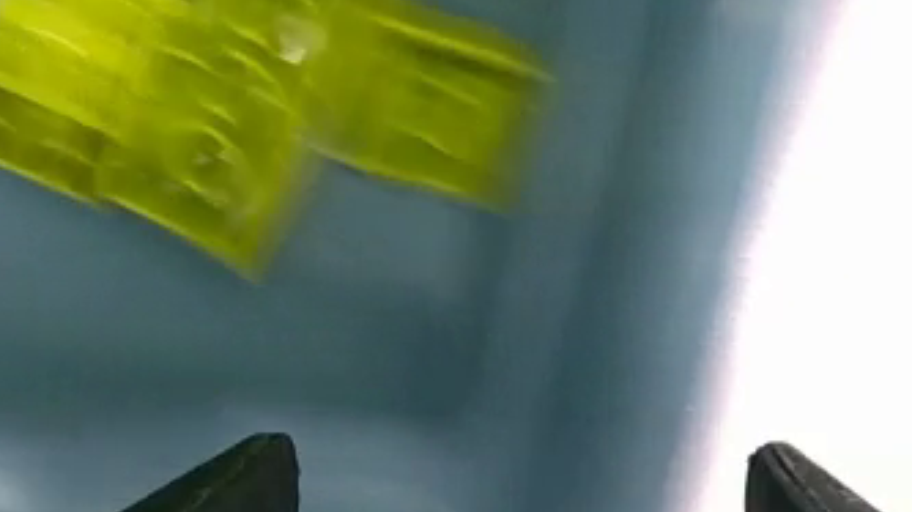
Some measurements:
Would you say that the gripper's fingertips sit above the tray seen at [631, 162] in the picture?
No.
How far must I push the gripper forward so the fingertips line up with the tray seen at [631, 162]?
Counting only the direction the gripper points, the tray seen at [631, 162] is ahead of the jaw tips by 11.6 cm.
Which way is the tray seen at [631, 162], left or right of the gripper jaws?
Compared with the jaws, the tray seen at [631, 162] is off to the right.
